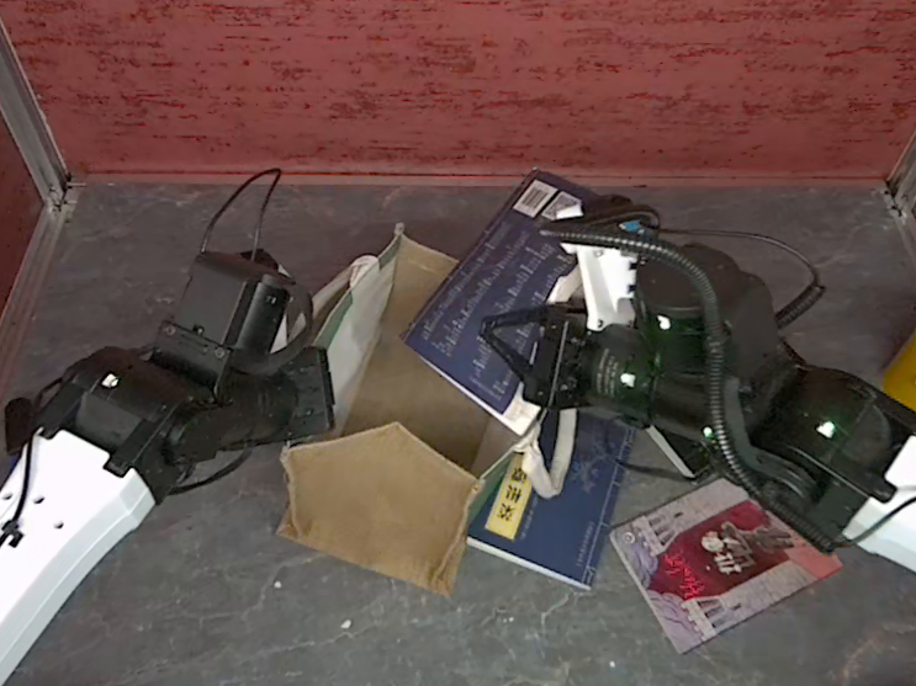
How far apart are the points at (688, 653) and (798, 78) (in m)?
0.704
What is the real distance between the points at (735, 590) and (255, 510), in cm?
49.1
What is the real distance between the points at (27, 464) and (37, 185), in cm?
86.1
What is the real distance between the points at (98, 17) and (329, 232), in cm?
38.2
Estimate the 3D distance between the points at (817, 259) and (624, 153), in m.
0.286
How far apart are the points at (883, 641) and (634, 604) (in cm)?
23.7
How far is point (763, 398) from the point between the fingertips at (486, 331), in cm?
22.3
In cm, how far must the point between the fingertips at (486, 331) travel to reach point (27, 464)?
33.5
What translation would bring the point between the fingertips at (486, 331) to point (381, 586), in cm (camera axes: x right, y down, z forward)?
-9.4, 26.6, 19.6
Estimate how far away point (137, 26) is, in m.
1.072
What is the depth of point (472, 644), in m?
0.850
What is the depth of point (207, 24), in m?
1.065
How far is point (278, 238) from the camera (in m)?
1.175
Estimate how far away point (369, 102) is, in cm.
116.3
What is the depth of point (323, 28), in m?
1.071
